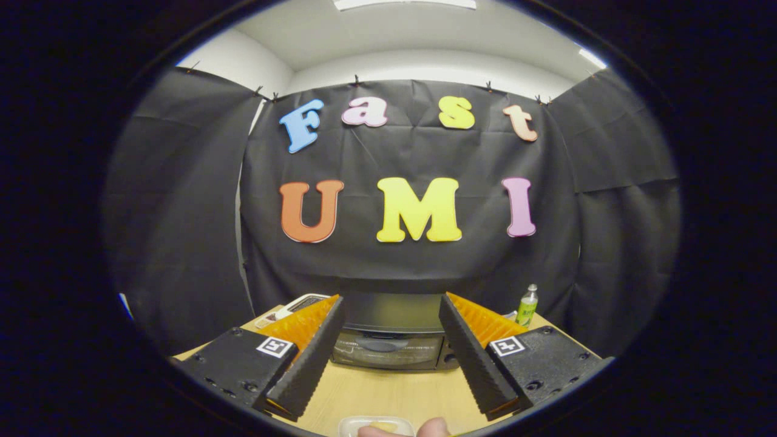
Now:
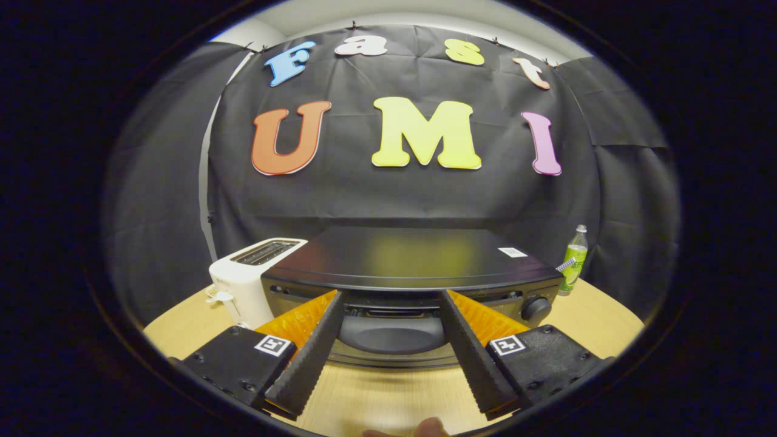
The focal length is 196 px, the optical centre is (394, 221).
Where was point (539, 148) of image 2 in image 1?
[515, 213]
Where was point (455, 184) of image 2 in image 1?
[440, 253]
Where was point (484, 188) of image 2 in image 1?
[463, 255]
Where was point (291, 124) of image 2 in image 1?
[312, 200]
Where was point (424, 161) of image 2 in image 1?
[415, 237]
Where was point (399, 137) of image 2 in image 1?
[397, 217]
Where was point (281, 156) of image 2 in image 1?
[307, 228]
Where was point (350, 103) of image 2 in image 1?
[358, 182]
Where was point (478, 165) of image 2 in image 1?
[459, 237]
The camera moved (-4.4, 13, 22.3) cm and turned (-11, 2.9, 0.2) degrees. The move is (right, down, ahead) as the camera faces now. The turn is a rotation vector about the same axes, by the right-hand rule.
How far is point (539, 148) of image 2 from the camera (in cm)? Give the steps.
Match in image 1: (515, 213)
Lens distortion: too large to triangulate
Depth by eye ≈ 54.6 cm
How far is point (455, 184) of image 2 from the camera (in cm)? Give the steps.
Match in image 1: (440, 253)
Lens distortion: too large to triangulate
Depth by eye ≈ 57.4 cm
